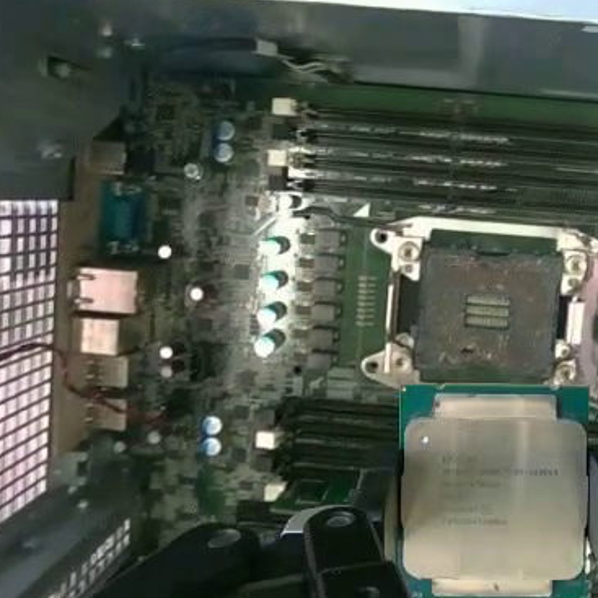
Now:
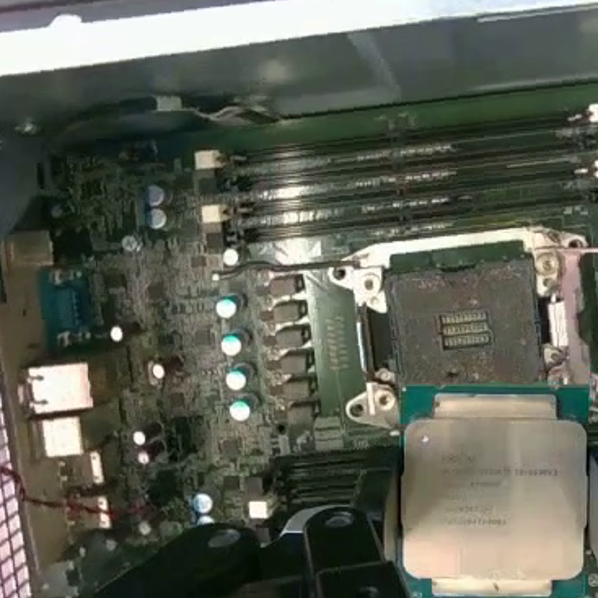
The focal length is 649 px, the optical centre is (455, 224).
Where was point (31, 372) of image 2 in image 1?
[84, 271]
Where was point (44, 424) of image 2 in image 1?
[85, 321]
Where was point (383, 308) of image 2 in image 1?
[416, 277]
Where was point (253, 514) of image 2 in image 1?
[259, 443]
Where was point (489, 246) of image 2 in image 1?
[524, 239]
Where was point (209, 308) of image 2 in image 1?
[253, 245]
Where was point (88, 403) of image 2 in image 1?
[131, 309]
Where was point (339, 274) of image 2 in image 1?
[381, 237]
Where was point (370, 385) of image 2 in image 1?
[390, 345]
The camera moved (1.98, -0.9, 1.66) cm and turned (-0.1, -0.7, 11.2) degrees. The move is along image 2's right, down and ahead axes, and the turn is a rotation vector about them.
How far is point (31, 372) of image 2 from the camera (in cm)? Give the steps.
Same point in image 1: (84, 271)
Lens distortion: small
Without the rotation = (84, 271) rotated by (0.1, 0.7, -11.2) degrees = (110, 339)
Disparity in x = 110 - 31 = 79 px
Pixels from centre = 110 - 455 = -345 px
Depth = (focal length × move right - pixels from centre × move ahead) / disparity = (649 × 1.98 - (-345) × 1.66) / 79 = (1285.02 - (-572.7)) / 79 = 1857.72 / 79 = 23.5 cm
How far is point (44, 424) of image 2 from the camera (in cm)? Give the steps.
Same point in image 1: (85, 321)
Lens distortion: small
Without the rotation = (85, 321) rotated by (0.1, 0.7, -11.2) degrees = (121, 388)
Disparity in x = 121 - 44 = 77 px
Pixels from centre = 121 - 455 = -334 px
Depth = (focal length × move right - pixels from centre × move ahead) / disparity = (649 × 1.98 - (-334) × 1.66) / 77 = (1285.02 - (-554.44)) / 77 = 1839.46 / 77 = 23.9 cm
